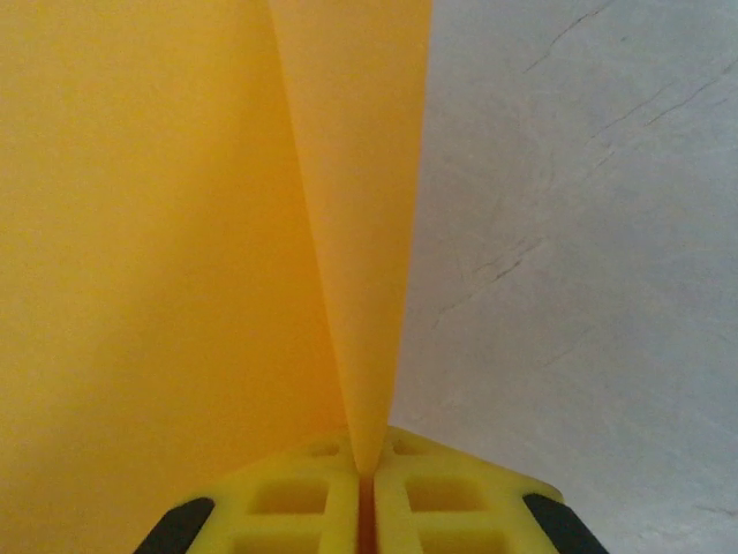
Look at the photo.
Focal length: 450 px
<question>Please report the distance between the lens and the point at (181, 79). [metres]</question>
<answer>0.140m.</answer>
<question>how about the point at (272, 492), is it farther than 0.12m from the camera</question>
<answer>No.</answer>
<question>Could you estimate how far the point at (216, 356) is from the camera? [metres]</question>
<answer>0.141m.</answer>
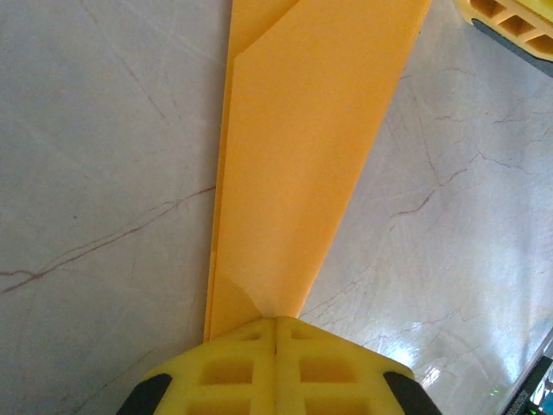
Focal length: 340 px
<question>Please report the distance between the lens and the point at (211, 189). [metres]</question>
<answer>0.073m.</answer>
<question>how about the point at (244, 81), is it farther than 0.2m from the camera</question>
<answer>No.</answer>
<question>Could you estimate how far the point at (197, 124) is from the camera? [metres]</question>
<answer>0.067m.</answer>
